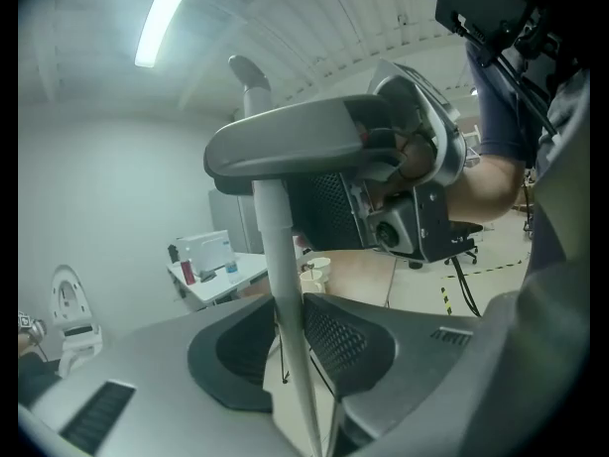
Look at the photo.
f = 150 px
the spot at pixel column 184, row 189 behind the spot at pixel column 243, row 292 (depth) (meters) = 0.70
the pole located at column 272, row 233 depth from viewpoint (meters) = 0.08
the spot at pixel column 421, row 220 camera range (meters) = 0.09
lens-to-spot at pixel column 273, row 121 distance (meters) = 0.07
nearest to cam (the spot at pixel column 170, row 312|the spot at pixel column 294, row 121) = spot at pixel column 294, row 121
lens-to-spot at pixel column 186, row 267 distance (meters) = 0.70
